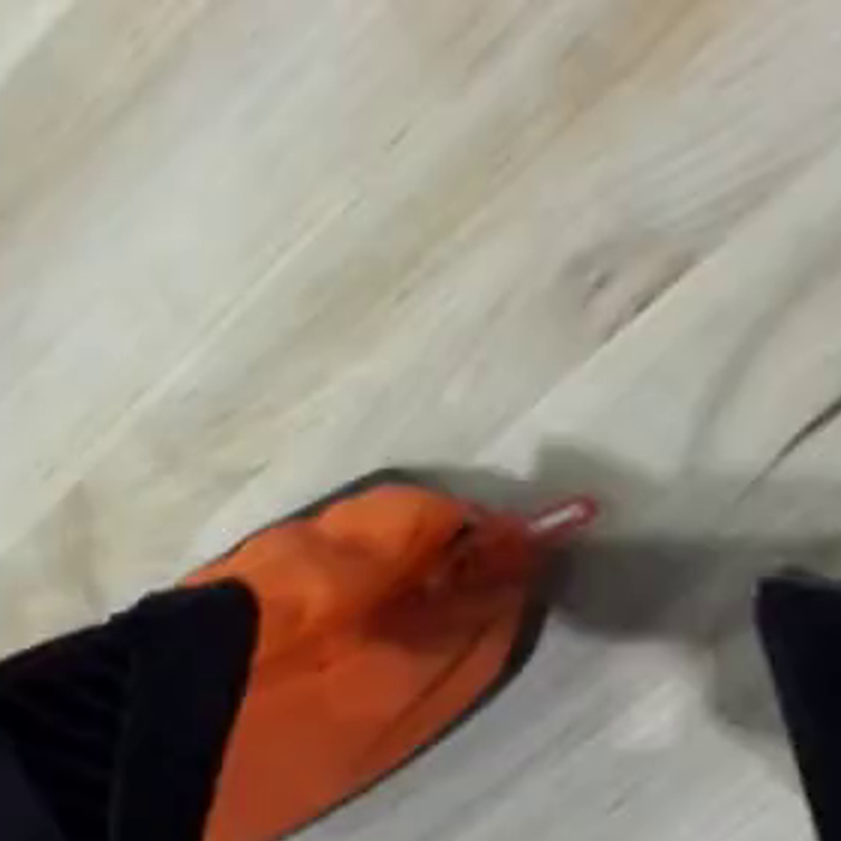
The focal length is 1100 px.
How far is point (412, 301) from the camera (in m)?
0.351
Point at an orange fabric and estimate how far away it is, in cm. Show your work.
Location: (388, 581)
Edges: (262, 531), (402, 763)
Span in pixels = √((402 − 262)² + (763 − 531)²) = 271 px
Physical span ≈ 8.1 cm
Distance = focal length × physical span ÷ span in pixels = 1100 × 8.1 ÷ 271 = 32.9 cm
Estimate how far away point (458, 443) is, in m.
0.348
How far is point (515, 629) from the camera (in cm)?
32.6
